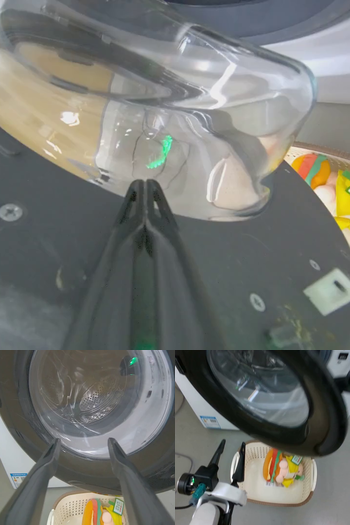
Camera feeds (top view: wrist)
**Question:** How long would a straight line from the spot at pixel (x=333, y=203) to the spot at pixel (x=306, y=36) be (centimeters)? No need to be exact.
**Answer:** 31 centimeters

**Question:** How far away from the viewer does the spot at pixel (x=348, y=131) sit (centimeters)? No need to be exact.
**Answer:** 53 centimeters

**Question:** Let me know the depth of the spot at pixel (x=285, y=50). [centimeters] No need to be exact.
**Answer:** 30 centimeters

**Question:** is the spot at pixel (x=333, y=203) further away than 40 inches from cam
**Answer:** nope

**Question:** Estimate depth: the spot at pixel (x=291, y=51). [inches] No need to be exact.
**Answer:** 12 inches

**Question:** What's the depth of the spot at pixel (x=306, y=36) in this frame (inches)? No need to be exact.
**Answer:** 11 inches

